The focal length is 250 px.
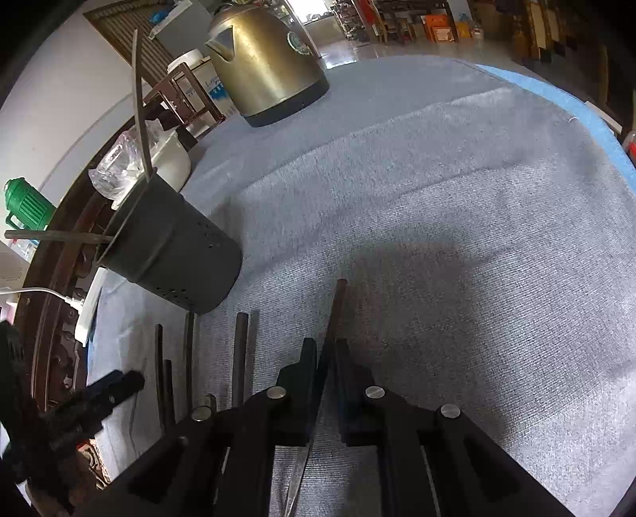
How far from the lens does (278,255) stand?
6.47 inches

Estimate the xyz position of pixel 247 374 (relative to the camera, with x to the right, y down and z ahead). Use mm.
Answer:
(-44, 56, 133)

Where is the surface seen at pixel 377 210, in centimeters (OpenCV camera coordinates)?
(3.5, -4.4, 14.7)

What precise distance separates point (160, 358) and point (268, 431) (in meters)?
0.16

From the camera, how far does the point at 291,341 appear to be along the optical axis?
0.13 meters

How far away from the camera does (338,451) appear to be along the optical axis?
0.313ft

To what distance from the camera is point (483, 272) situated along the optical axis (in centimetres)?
10.4

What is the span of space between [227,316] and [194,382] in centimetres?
5.7

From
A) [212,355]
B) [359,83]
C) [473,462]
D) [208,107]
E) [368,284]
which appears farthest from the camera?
[208,107]

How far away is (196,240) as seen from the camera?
140mm

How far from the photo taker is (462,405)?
8.3 cm

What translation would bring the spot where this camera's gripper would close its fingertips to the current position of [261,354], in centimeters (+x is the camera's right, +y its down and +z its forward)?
(-3.7, 0.7, 0.7)

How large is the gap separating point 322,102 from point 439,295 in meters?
0.30

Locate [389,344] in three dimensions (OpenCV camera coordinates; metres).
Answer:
(0.032, 0.030, 0.110)

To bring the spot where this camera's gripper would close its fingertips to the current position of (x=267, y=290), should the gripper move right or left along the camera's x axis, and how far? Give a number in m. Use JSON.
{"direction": "left", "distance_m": 0.036}

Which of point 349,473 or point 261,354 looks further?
point 261,354

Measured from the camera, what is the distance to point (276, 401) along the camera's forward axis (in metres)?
0.07

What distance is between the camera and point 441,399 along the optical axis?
88mm

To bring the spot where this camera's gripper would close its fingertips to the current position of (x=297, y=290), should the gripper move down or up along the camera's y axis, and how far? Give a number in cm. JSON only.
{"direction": "up", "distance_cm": 3.1}

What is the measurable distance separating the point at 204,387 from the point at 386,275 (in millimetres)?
137

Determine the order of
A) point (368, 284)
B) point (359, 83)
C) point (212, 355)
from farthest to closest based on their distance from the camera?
point (359, 83) → point (212, 355) → point (368, 284)

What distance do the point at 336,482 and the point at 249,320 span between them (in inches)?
4.30

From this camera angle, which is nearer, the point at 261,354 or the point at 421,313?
the point at 421,313

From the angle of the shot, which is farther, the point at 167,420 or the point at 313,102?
the point at 313,102

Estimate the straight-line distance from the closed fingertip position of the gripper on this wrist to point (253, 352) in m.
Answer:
0.04

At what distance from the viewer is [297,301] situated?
142mm
